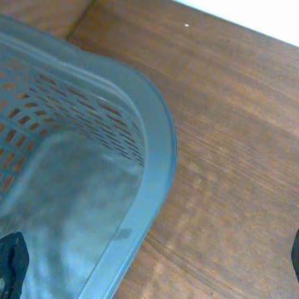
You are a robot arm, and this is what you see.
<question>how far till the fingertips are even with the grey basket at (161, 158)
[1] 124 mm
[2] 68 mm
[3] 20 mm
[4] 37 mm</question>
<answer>[2]</answer>
